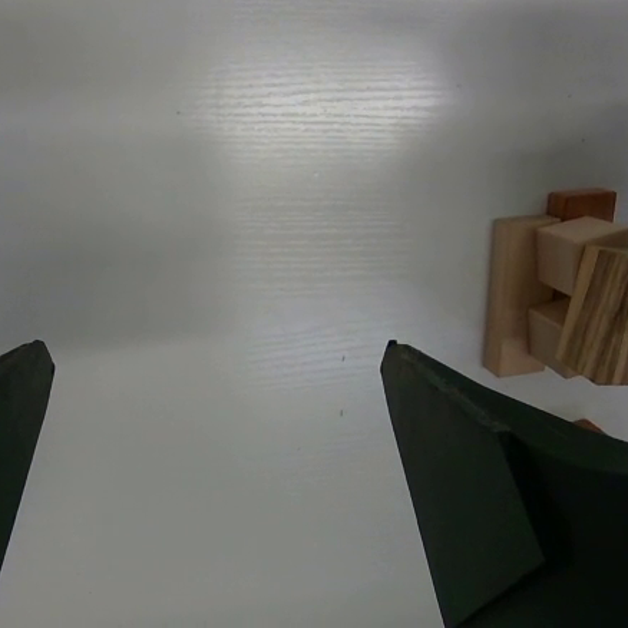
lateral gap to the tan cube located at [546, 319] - Right by 0.167 m
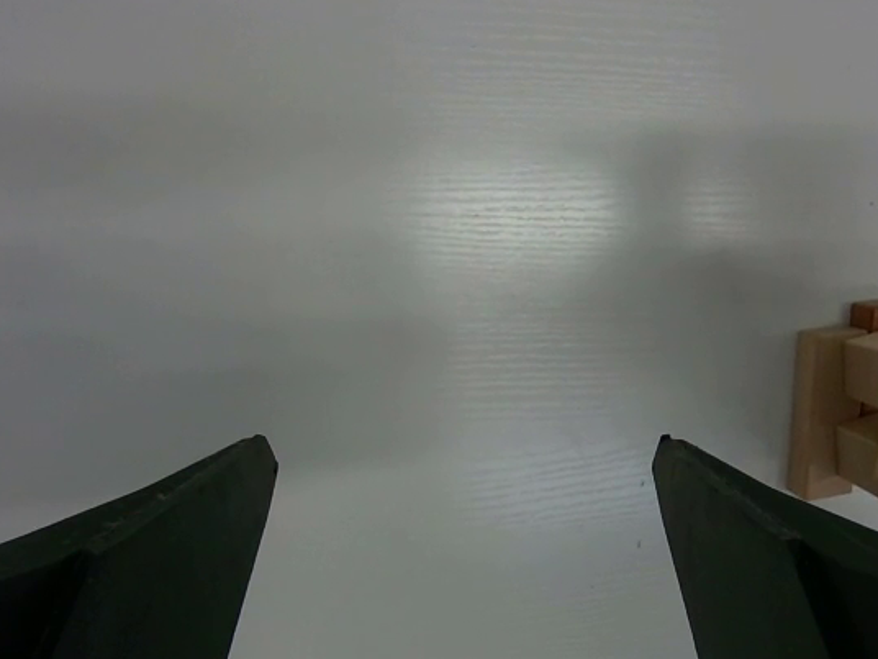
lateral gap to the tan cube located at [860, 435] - Right by 0.190 m
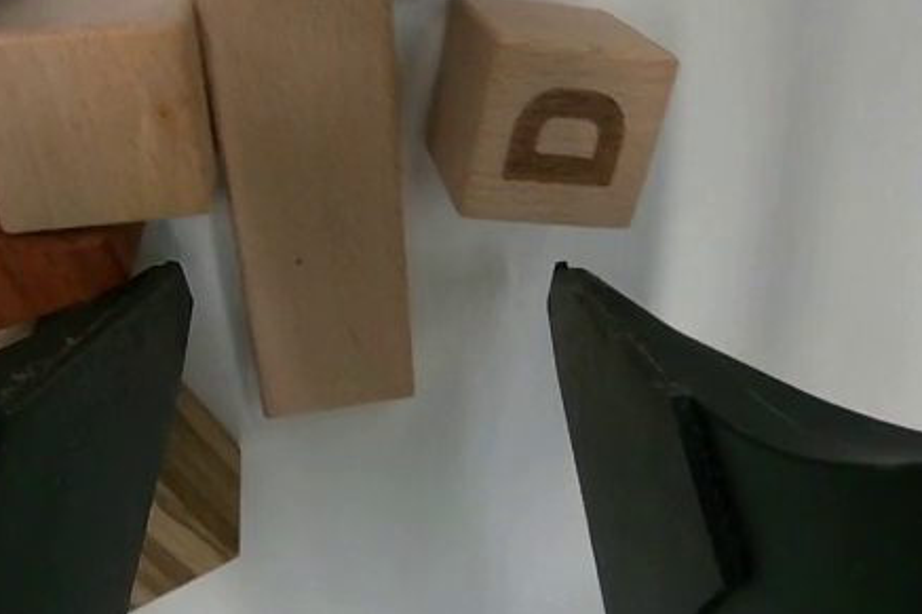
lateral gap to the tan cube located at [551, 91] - Right by 0.029 m
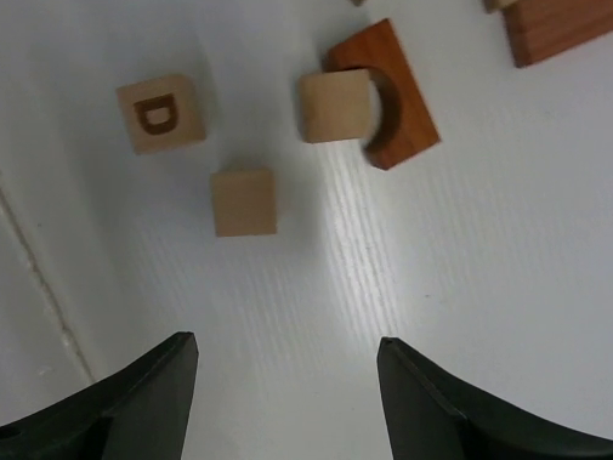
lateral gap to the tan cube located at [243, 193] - Left by 0.019 m
